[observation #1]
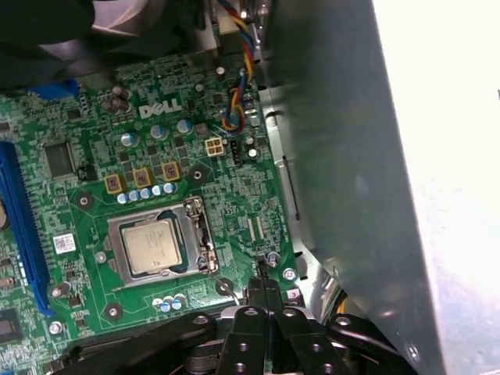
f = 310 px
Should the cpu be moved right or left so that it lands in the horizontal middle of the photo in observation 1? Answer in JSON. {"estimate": "right"}
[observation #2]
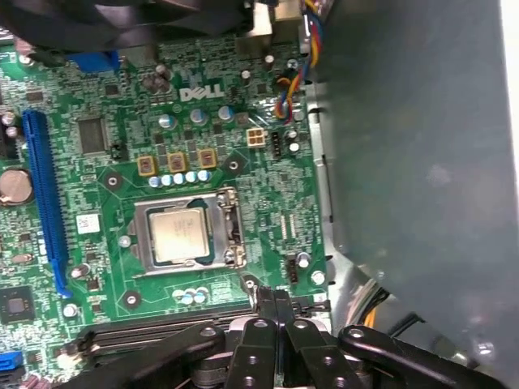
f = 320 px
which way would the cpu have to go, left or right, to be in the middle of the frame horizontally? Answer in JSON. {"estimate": "right"}
